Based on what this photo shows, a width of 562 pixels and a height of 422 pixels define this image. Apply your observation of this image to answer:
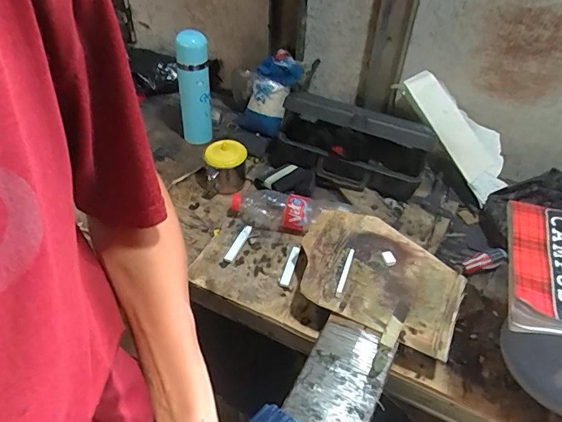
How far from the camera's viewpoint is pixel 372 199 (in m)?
0.816

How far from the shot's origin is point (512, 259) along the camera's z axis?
483 mm

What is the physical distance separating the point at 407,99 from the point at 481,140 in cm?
17.7

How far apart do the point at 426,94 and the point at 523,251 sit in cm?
46.9

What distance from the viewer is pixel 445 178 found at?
2.803 ft

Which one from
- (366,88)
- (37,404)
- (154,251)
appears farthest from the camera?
(366,88)

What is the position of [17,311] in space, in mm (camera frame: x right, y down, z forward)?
(-145, 55, 235)

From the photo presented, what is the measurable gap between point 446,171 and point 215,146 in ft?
1.487

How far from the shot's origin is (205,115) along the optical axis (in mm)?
893

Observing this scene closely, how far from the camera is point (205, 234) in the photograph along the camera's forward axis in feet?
2.476

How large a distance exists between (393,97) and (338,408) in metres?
0.665

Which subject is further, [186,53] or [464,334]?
[186,53]

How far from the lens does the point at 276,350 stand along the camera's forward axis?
1.337m

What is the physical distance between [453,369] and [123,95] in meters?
0.550

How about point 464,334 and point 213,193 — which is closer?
point 464,334

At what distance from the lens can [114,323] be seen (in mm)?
380

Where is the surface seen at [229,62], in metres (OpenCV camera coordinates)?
(-0.130, -0.376, 1.082)

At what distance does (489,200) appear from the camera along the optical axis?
2.633 ft

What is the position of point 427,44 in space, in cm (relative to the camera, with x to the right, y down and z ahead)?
(30.2, -34.3, 88.0)

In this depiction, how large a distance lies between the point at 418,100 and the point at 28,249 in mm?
806

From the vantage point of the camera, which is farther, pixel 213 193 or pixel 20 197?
pixel 213 193

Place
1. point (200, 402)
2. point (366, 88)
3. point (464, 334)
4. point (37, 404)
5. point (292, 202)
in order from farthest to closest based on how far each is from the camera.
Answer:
point (366, 88)
point (292, 202)
point (464, 334)
point (200, 402)
point (37, 404)

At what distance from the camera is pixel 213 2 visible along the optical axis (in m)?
1.023
